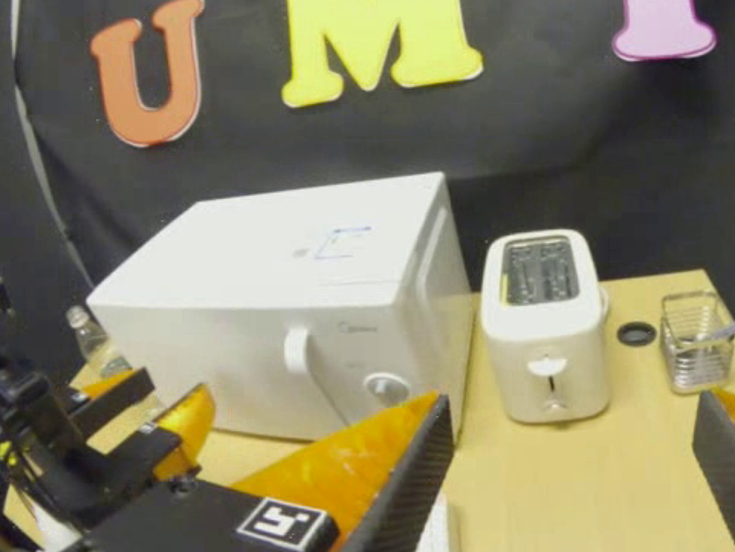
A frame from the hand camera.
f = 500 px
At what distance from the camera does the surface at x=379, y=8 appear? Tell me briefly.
70.4 cm, roughly.
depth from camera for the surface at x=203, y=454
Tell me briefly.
59.7 cm from the camera.
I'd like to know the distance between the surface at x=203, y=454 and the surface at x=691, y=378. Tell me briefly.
61.5 cm
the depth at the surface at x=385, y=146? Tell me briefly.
Close to 80.6 cm.
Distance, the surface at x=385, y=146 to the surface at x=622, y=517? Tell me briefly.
70.3 cm
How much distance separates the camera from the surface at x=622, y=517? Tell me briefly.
About 36.5 cm.
